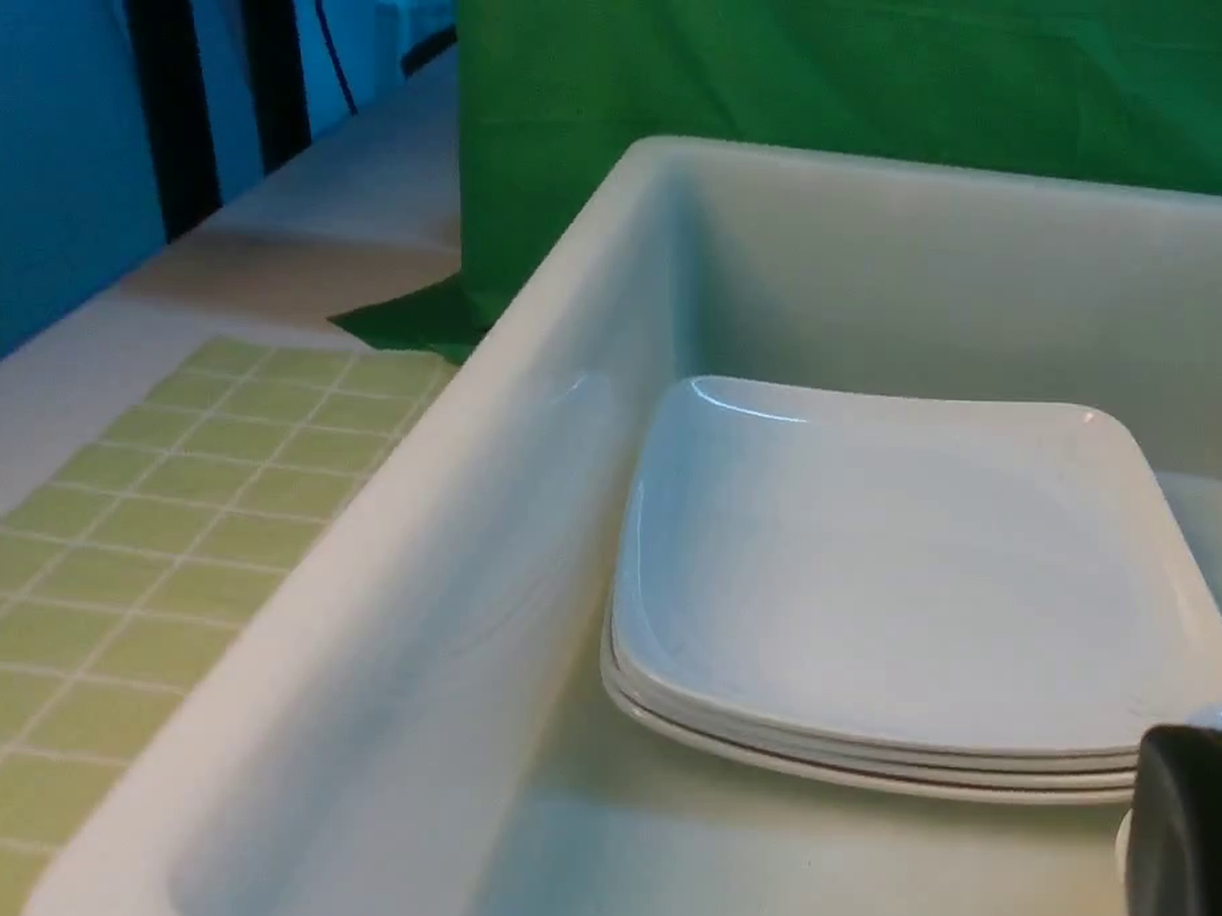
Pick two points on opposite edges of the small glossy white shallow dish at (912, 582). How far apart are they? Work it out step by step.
True size: about 23.6 cm
Edges: (622, 548), (1210, 594)
Size in the image = sqrt((1210 - 622)^2 + (594 - 548)^2) = 590 px
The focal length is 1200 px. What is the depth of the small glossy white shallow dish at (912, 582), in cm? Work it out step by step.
Distance from the camera = focal length * true size / size in the image = 1200 * 23.6 / 590 = 48.0 cm
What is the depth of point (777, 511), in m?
0.526
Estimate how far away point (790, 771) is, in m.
0.410
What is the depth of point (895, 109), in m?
0.615
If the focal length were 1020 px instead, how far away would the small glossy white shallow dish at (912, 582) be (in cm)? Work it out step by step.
Distance from the camera = focal length * true size / size in the image = 1020 * 23.6 / 590 = 40.8 cm
